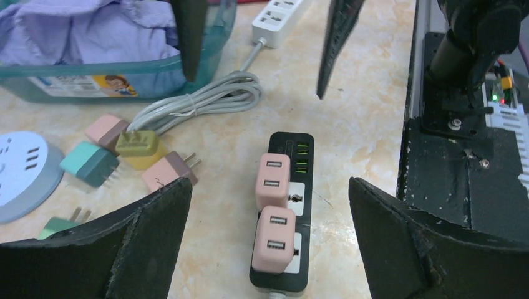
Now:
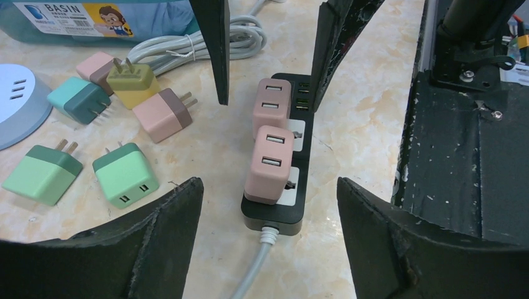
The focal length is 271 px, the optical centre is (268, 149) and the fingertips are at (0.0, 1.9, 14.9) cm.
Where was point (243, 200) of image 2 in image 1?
[251, 270]
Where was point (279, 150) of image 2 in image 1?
[282, 232]
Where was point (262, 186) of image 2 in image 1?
[269, 266]
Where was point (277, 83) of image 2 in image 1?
[277, 158]
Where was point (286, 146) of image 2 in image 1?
[288, 226]
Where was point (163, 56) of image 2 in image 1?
[166, 117]
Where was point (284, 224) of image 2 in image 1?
[290, 292]
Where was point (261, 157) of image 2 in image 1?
[266, 241]
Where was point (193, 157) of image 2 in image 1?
[200, 218]
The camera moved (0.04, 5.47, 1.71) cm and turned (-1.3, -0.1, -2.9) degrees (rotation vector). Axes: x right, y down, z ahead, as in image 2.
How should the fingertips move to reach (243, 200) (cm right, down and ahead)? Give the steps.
Same point in image 1: (251, 270)
Lens distortion: small
Corrected for the turn = (251, 270) rotated by (1.3, 0.1, 2.9) degrees = (246, 262)
Disparity in y = 262 - 200 = 62 px
Pixels from centre = 262 - 149 = 113 px
Depth = (focal length × move down - pixels from centre × move ahead) / disparity = (271 × 5.47 - 113 × 1.71) / 62 = (1482.37 - 193.23) / 62 = 1289.14 / 62 = 20.8 cm
Right of the camera = (x - centre x) × depth / focal length = (243 - 268) × 20.8 / 271 = -1.9 cm
Down from the camera = (y - centre y) × depth / focal length = (200 - 149) × 20.8 / 271 = 3.9 cm
From the fingertips = (right, down, depth) - fingertips = (-1.9, 3.9, 20.8) - (0.0, 1.9, 14.9) = (-1.9, 2.0, 5.9) cm
If I closed now, would that point be between the fingertips? no
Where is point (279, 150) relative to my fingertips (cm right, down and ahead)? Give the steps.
Same point in image 1: (282, 232)
Lens distortion: small
Corrected for the turn = (282, 232) rotated by (1.3, 0.1, 2.9) degrees = (278, 226)
Disparity in y = 226 - 150 = 76 px
Pixels from centre = 226 - 149 = 77 px
Depth = (focal length × move down - pixels from centre × move ahead) / disparity = (271 × 5.47 - 77 × 1.71) / 76 = (1482.37 - 131.67) / 76 = 1350.7 / 76 = 17.8 cm
Right of the camera = (x - centre x) × depth / focal length = (279 - 268) × 17.8 / 271 = 0.7 cm
Down from the camera = (y - centre y) × depth / focal length = (150 - 149) × 17.8 / 271 = 0.1 cm
From the fingertips = (right, down, depth) - fingertips = (0.7, 0.1, 17.8) - (0.0, 1.9, 14.9) = (0.7, -1.8, 2.9) cm
If I closed now, would that point be between the fingertips? no
